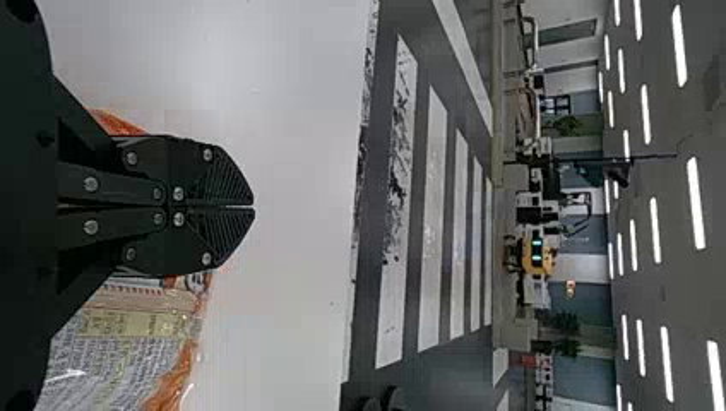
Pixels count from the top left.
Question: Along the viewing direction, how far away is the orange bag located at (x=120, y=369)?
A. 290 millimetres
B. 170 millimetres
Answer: B

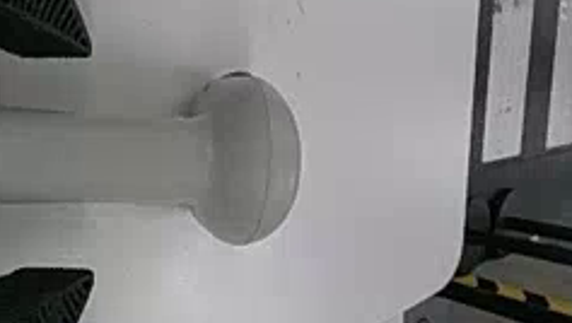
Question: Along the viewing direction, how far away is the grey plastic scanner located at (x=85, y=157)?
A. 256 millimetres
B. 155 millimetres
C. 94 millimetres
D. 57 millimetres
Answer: B

